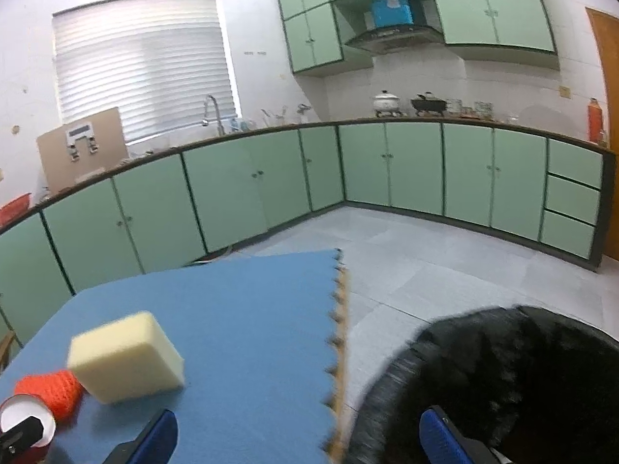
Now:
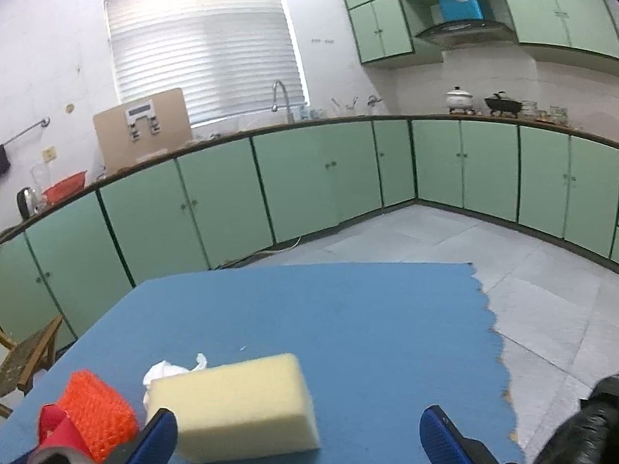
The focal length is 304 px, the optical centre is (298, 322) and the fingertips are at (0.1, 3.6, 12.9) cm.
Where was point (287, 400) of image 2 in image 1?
[141, 335]
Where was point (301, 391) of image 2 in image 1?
[153, 331]
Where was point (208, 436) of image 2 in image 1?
[97, 368]
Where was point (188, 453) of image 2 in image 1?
[96, 394]
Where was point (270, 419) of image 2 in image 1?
[130, 348]
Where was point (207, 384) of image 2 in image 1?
[97, 336]
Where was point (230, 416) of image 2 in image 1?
[105, 350]
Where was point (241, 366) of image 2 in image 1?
[119, 323]
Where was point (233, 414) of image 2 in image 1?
[108, 348]
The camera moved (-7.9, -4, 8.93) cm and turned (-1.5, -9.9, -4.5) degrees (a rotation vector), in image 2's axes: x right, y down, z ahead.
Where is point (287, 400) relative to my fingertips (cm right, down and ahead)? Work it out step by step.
Same point in image 1: (141, 335)
Lens distortion: too large to triangulate
Depth by eye ≈ 14.2 cm
Right of the camera ≈ -0.5 cm
Down from the camera ≈ 3.8 cm
From the fingertips = (right, down, depth) - fingertips = (-0.5, 3.8, 14.2) - (0.1, 3.6, 12.9) = (-0.6, 0.2, 1.3) cm
Between the fingers? maybe
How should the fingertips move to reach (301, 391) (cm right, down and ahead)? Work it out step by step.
Same point in image 1: (153, 331)
Lens distortion: too large to triangulate
Depth by eye ≈ 14.6 cm
Right of the camera = (x - centre x) * depth / focal length = (301 - 298) * 14.6 / 304 = 0.1 cm
Down from the camera = (y - centre y) * depth / focal length = (391 - 322) * 14.6 / 304 = 3.3 cm
From the fingertips = (right, down, depth) - fingertips = (0.1, 3.3, 14.6) - (0.1, 3.6, 12.9) = (0.0, -0.3, 1.7) cm
Between the fingers? no
